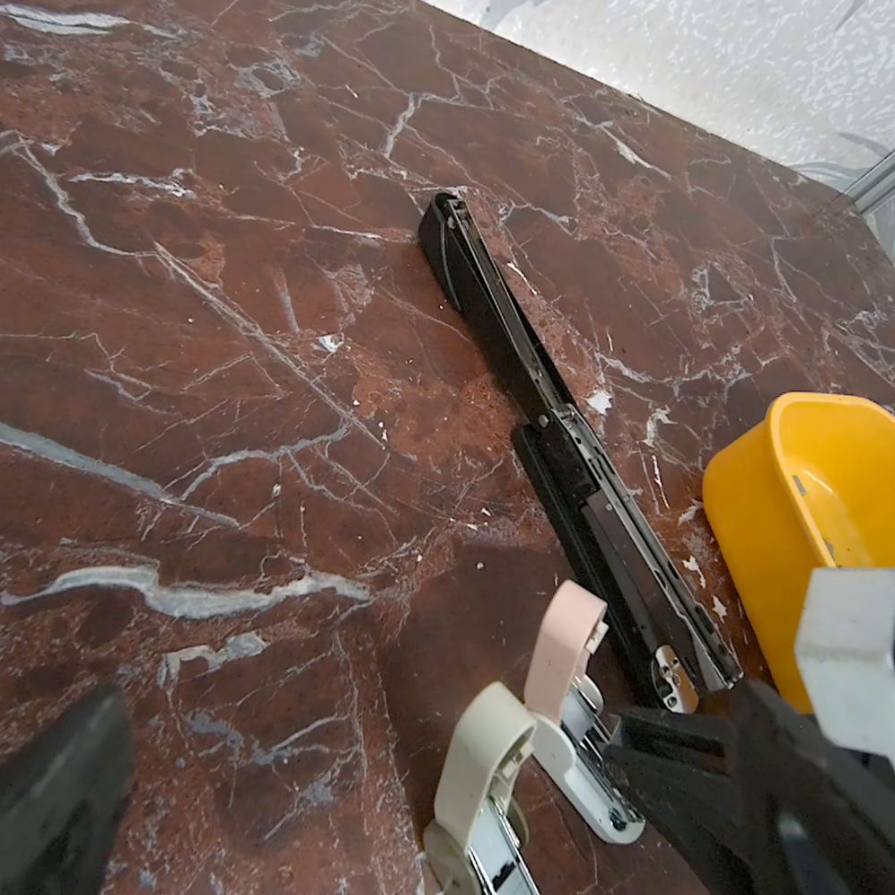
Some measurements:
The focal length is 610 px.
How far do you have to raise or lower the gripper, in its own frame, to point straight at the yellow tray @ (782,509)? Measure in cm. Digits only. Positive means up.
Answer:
-10.9
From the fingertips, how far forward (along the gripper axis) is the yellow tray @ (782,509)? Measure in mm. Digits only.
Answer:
185
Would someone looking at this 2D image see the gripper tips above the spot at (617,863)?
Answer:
yes
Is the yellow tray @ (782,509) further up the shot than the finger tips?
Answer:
yes
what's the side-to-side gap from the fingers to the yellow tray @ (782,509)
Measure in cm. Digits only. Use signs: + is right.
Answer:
18.5
